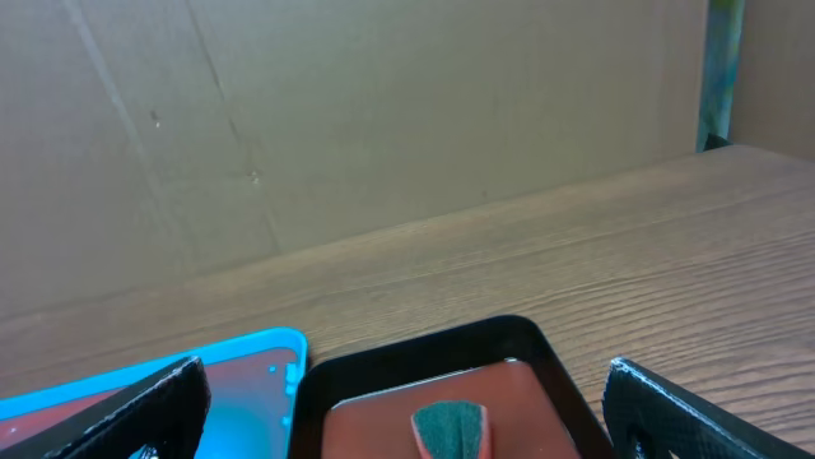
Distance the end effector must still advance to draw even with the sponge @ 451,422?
0.119 m in the pointing direction.
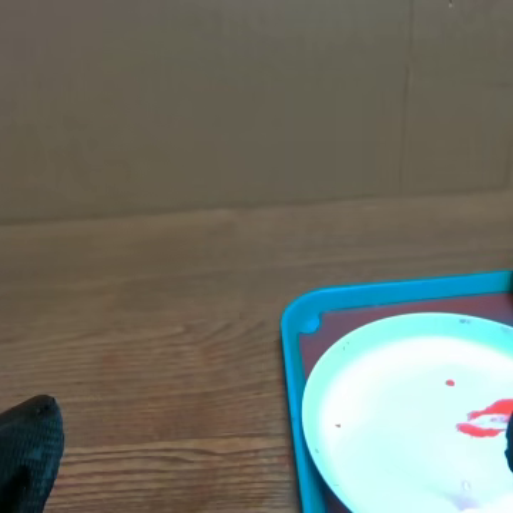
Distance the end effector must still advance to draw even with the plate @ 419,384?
0.178 m in the pointing direction.
